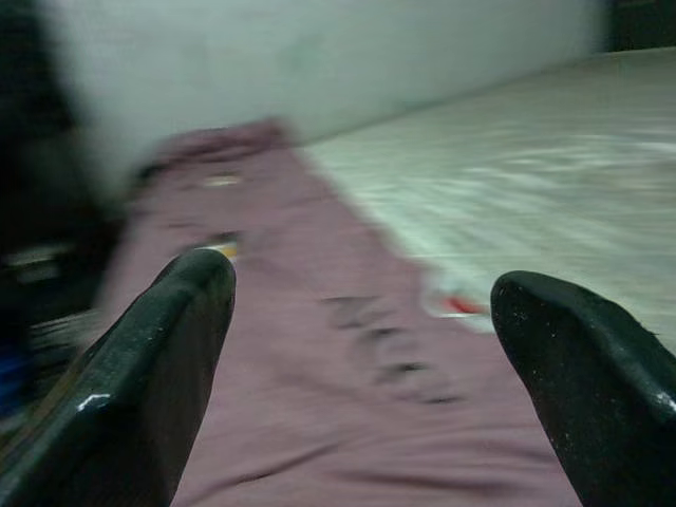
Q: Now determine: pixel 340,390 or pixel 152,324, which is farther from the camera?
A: pixel 340,390
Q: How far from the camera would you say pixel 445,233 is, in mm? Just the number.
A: 576
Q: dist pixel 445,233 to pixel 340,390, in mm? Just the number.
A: 321
